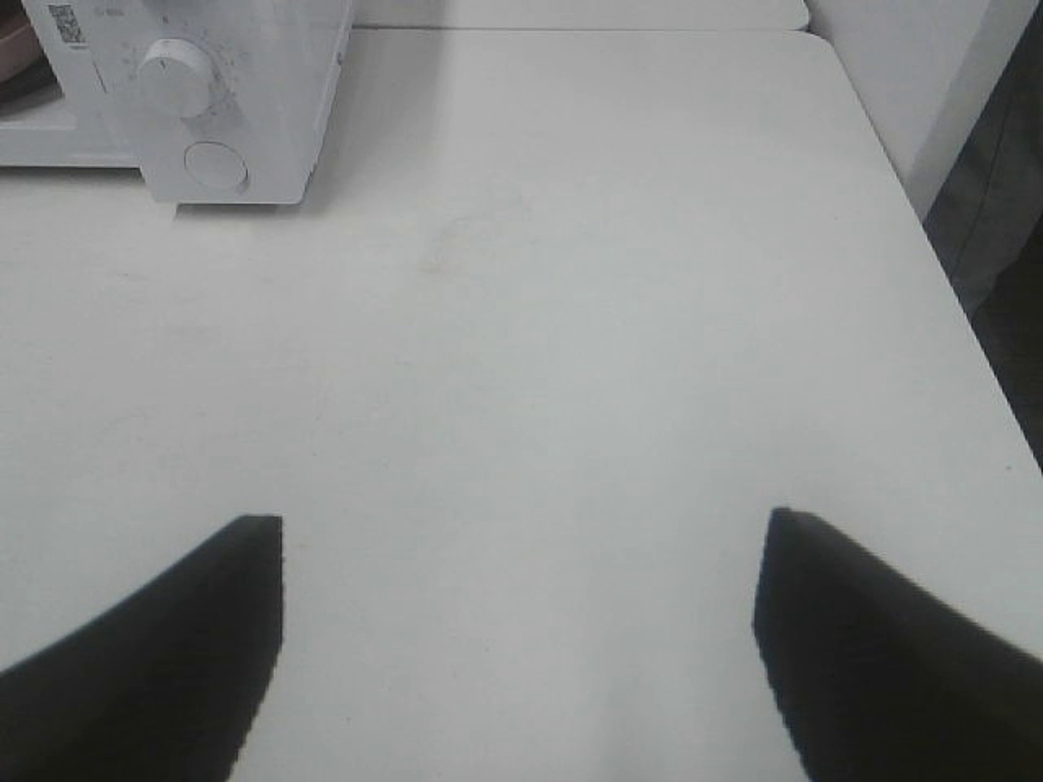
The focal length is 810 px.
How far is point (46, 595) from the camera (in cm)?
36.2
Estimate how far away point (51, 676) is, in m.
0.075
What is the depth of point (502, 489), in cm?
39.5
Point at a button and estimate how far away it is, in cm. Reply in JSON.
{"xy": [215, 163], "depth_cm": 48.6}
